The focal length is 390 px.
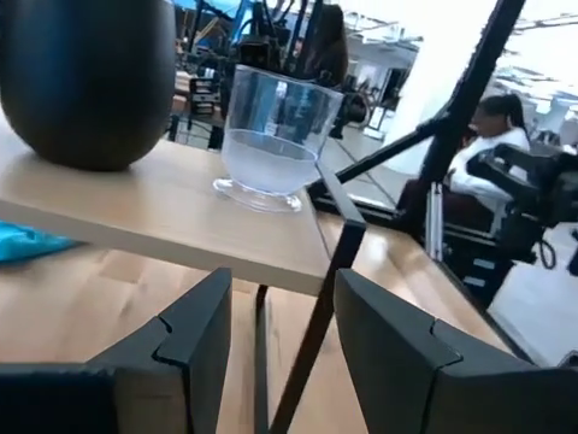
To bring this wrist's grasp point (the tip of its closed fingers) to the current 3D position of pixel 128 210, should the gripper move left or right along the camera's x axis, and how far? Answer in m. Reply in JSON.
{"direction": "left", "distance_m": 0.086}

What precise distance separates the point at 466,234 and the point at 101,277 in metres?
0.722

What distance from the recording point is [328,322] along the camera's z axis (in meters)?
0.203

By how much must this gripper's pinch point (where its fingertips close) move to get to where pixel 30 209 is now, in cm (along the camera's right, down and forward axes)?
(-12.3, -2.4, 6.4)

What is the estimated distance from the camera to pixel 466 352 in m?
0.064

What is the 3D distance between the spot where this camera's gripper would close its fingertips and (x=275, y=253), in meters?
0.099

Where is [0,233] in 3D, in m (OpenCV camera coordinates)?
(-0.289, 0.016, 0.364)

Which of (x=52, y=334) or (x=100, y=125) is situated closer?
(x=100, y=125)

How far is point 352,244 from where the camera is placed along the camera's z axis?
0.188 m

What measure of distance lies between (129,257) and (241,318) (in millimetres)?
148

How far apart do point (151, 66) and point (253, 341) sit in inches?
10.12

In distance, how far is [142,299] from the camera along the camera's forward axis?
1.210 ft

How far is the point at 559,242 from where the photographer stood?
2.769 ft

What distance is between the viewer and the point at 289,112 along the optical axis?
0.250m

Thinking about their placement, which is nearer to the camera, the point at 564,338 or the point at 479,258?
the point at 479,258

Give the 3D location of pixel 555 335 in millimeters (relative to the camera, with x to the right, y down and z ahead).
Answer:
(1699, 760, 2630)

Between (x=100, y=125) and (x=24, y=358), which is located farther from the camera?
(x=24, y=358)

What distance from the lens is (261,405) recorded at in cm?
29.7

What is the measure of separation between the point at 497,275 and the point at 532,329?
217.1 centimetres

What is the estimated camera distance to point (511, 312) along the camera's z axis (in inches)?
108.13

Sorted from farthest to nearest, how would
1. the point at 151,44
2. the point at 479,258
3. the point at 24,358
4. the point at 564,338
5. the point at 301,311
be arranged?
the point at 564,338 > the point at 479,258 > the point at 301,311 > the point at 24,358 > the point at 151,44

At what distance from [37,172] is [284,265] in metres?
0.150

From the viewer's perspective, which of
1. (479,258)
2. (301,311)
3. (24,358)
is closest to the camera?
(24,358)

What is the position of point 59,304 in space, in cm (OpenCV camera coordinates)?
(-20.3, 7.7, 32.6)

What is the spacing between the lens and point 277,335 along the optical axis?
0.385 meters

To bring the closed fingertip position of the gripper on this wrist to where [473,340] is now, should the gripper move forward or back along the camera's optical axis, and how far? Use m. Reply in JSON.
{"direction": "back", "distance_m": 0.041}

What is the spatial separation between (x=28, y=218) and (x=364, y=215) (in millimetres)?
681
